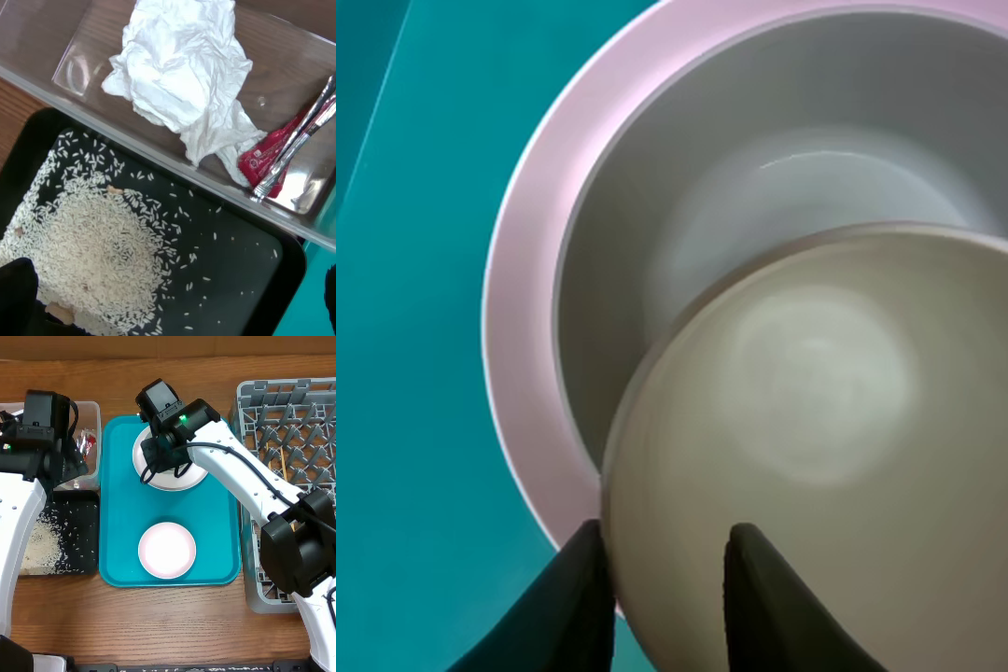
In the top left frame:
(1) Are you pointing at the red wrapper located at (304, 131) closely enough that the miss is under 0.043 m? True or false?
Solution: false
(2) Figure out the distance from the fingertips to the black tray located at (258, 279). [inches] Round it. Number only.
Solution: 8
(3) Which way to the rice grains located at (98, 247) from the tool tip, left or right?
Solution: left
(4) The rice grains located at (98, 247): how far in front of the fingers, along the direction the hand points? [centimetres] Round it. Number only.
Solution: 16
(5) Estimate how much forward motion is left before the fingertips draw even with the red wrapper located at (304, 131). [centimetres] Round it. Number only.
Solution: 15
